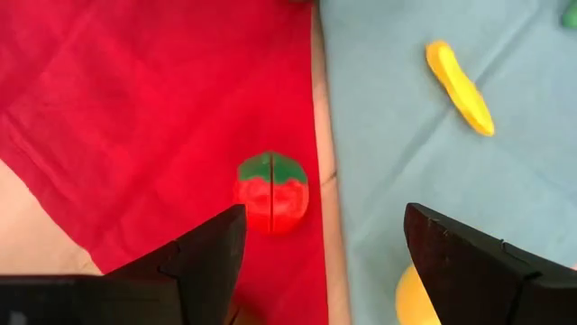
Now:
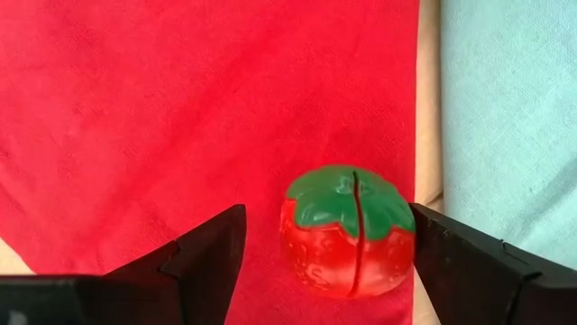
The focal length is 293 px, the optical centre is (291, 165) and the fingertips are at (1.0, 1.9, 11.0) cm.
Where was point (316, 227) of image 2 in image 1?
[249, 182]
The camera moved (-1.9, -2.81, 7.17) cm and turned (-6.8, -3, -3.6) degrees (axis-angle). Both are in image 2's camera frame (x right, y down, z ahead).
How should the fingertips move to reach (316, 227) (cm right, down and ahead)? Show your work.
In image 1: (249, 182)
Lens distortion: small
Corrected for the turn = (249, 182) rotated by (6.8, 3, 3.6) degrees = (265, 145)
Disparity in y = 145 - 227 = -82 px
Pixels from centre = 145 - 165 = -20 px
Depth = (focal length · move down - pixels from centre · move ahead) / disparity = (293 · (-2.81) - (-20) · 7.17) / (-82) = (-823.33 - (-143.4)) / (-82) = -679.93 / (-82) = 8.3 cm
Right of the camera = (x - centre x) · depth / focal length = (316 - 291) · 8.3 / 293 = 0.7 cm
Down from the camera = (y - centre y) · depth / focal length = (227 - 165) · 8.3 / 293 = 1.8 cm
Offset = (right, down, depth) - fingertips = (0.7, 1.8, 8.3) - (1.0, 1.9, 11.0) = (-0.3, -0.1, -2.7) cm
Would closing now pinch that exact spot? maybe
